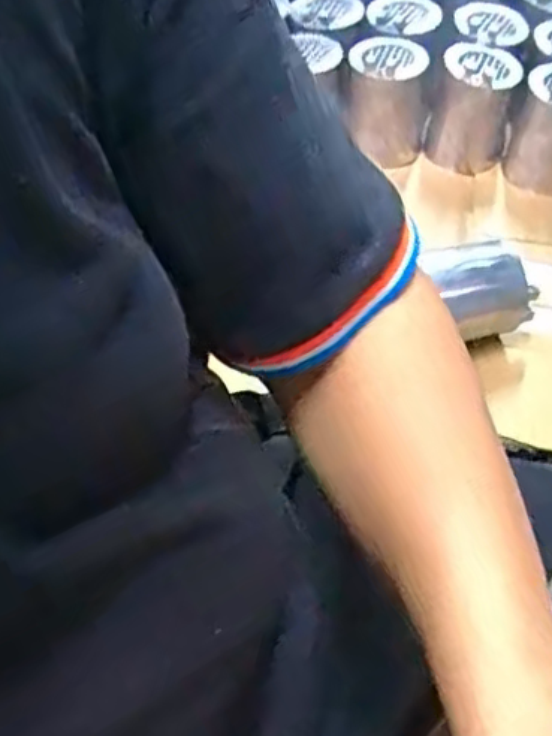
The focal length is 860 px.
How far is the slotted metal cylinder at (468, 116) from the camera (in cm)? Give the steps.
Opposite edges: (488, 46), (458, 173)
True size ≈ 15.1 cm
Apparent size = √((488 − 458)² + (173 − 46)²) = 130 px
Distance = focal length × true size ÷ apparent size = 860 × 15.1 ÷ 130 = 99.9 cm
